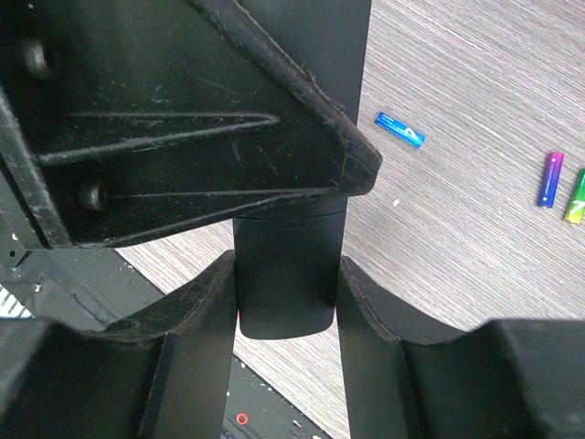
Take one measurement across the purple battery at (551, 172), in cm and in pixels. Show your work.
True span ≈ 4.3 cm
Edges: (544, 208), (555, 153)
Span in the image = sqrt((555 - 544)^2 + (208 - 153)^2) = 56 px
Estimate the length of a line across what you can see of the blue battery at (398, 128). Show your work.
True span ≈ 4.2 cm
Edges: (376, 116), (422, 142)
Span in the image = sqrt((422 - 376)^2 + (142 - 116)^2) = 53 px
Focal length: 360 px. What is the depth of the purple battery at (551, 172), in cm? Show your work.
Distance from the camera = focal length * true span / span in the image = 360 * 4.3 / 56 = 27.6 cm
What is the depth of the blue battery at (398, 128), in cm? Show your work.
Distance from the camera = focal length * true span / span in the image = 360 * 4.2 / 53 = 28.5 cm
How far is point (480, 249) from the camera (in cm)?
28.6
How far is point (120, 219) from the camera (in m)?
0.085
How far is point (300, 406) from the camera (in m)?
0.304
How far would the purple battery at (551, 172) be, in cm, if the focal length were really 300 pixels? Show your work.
Distance from the camera = focal length * true span / span in the image = 300 * 4.3 / 56 = 23.0 cm
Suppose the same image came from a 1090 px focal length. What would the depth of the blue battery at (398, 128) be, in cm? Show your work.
Distance from the camera = focal length * true span / span in the image = 1090 * 4.2 / 53 = 86.4 cm
